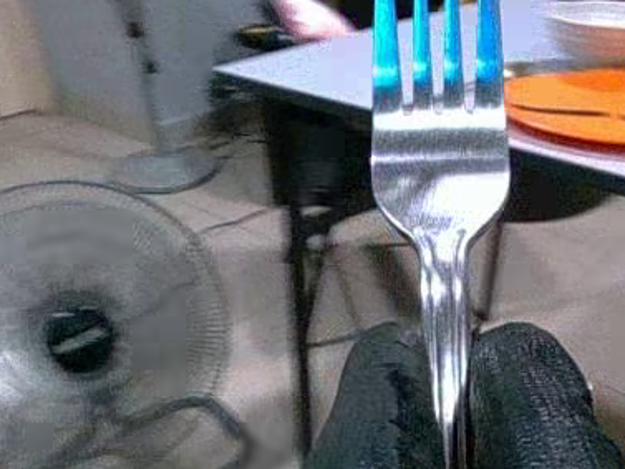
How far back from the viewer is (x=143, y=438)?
102.3cm

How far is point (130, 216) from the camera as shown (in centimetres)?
97.9

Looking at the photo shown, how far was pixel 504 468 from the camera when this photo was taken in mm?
63

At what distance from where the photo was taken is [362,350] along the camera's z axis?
0.295ft

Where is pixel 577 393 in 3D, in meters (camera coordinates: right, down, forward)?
(0.029, 0.018, 0.071)

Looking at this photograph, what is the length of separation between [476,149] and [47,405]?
896mm

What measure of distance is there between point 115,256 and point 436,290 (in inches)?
35.68

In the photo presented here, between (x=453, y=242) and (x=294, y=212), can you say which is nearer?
(x=453, y=242)

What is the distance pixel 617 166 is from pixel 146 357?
0.681 meters

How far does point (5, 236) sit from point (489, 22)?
0.894 m

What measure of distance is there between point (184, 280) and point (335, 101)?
43.2 cm

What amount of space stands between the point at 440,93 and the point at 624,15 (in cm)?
67.7

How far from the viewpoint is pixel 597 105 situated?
601mm

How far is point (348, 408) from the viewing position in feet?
0.248

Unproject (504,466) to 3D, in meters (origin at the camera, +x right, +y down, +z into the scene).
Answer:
(0.019, 0.023, 0.063)

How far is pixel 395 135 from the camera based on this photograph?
0.120 metres

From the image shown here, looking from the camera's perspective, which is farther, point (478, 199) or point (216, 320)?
point (216, 320)

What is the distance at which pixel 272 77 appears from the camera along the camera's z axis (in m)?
0.749

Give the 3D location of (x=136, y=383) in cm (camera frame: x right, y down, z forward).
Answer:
(-23.8, 20.6, 94.4)

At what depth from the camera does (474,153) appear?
114 millimetres
